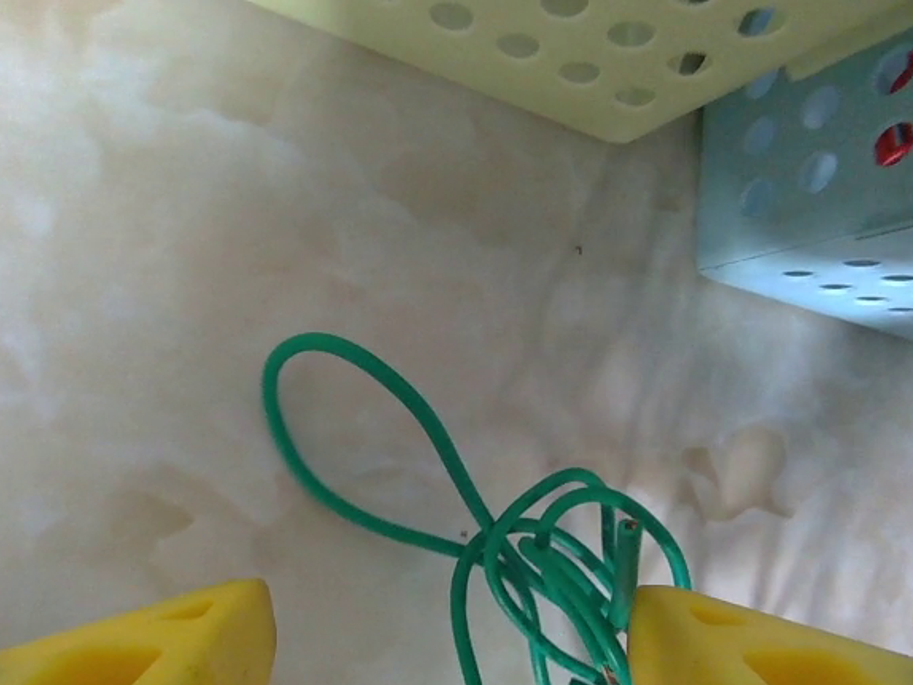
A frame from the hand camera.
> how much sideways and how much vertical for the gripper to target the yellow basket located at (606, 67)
31 mm right, 75 mm up
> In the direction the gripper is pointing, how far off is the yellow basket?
71 mm
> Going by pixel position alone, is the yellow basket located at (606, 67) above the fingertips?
yes
